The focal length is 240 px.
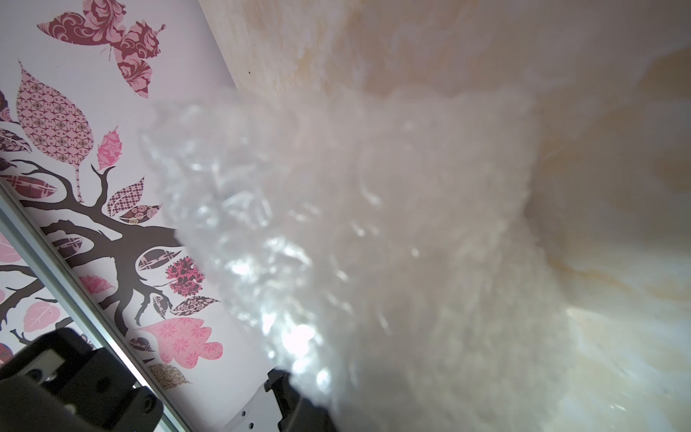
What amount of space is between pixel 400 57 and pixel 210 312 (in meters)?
0.660

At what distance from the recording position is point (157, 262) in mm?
534

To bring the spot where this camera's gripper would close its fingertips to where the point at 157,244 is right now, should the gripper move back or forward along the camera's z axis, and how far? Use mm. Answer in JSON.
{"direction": "forward", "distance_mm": 436}

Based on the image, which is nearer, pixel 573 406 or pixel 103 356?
pixel 573 406

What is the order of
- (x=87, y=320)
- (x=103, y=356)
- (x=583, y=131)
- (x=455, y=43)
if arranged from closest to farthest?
1. (x=583, y=131)
2. (x=455, y=43)
3. (x=103, y=356)
4. (x=87, y=320)

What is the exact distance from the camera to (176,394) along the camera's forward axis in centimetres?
58.0

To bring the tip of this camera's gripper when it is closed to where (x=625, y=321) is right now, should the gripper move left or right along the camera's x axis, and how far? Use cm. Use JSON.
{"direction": "right", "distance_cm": 9.4}

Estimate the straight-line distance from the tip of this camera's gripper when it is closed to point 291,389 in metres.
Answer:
0.285

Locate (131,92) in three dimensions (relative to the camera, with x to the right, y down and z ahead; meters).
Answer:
(-0.417, -0.221, 0.487)

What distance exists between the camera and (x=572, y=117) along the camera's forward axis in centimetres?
7.0

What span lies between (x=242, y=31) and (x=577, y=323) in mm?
409

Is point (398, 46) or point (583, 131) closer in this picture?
point (583, 131)

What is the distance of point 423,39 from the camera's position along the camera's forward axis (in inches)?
3.94

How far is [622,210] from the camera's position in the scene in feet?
0.226

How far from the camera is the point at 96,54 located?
45.9 centimetres

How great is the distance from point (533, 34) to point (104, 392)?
0.757 feet

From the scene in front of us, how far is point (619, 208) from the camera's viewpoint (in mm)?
69

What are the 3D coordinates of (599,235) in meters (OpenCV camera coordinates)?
(0.082, 0.008, 0.076)

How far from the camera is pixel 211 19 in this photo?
1.495 ft

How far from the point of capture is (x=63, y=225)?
18.33 inches

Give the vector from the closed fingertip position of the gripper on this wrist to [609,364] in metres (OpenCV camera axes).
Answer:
(0.100, 0.003, -0.005)

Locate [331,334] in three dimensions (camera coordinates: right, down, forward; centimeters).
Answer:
(-0.2, 2.9, 6.1)

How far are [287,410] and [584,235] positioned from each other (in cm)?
35.0

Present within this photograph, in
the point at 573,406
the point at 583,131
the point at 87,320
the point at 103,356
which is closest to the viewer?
the point at 583,131

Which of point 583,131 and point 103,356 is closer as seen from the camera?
point 583,131

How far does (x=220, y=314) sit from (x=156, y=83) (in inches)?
19.83

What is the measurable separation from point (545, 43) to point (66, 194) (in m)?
0.702
